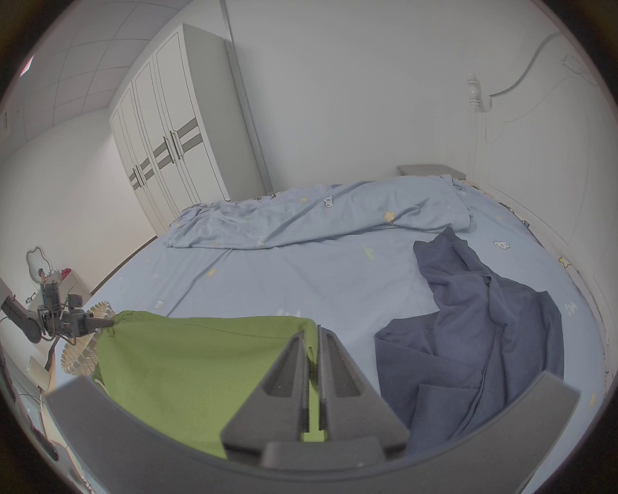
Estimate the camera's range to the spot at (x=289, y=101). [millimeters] 1046
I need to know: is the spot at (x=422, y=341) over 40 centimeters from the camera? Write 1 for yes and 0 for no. 0
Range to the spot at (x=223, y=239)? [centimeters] 58.0
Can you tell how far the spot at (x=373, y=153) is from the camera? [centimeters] 115.7
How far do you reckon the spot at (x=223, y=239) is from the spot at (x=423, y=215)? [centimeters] 65.9
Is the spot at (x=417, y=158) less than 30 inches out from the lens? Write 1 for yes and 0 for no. 0
